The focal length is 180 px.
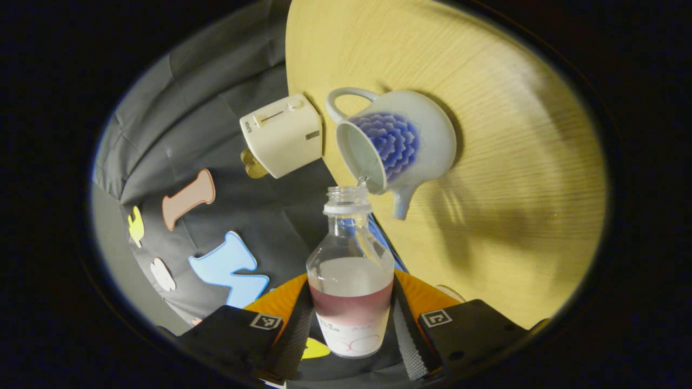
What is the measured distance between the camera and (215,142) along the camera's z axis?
0.376 m

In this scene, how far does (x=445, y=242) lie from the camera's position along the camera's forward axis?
204mm

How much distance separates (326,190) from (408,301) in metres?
0.498

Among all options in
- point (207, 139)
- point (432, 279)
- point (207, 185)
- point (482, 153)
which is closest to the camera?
point (482, 153)

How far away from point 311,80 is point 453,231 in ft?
1.200

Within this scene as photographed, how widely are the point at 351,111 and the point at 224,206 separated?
500 millimetres

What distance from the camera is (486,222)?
0.124 meters

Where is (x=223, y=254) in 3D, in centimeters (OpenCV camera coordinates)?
(-42.4, 22.0, 45.1)

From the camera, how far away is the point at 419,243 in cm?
27.8

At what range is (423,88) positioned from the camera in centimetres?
10.4

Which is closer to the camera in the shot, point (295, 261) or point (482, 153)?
point (482, 153)

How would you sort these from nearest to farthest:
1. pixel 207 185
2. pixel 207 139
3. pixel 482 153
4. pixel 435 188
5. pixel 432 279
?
1. pixel 482 153
2. pixel 435 188
3. pixel 432 279
4. pixel 207 139
5. pixel 207 185

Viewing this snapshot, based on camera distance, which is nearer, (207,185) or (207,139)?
(207,139)

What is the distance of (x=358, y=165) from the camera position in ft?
0.473

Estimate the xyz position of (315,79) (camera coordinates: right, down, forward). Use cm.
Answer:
(-5.6, -24.0, 23.6)

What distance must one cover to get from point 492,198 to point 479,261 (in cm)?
10.6

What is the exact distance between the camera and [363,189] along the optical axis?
11.4cm

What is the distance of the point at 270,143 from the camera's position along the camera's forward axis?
0.310 m

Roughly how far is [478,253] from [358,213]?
0.539 ft

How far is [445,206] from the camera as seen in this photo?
0.558ft

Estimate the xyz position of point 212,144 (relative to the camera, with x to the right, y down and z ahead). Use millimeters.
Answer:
(-395, -178, 373)

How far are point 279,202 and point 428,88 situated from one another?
1.696 ft

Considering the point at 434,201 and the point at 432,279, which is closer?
the point at 434,201
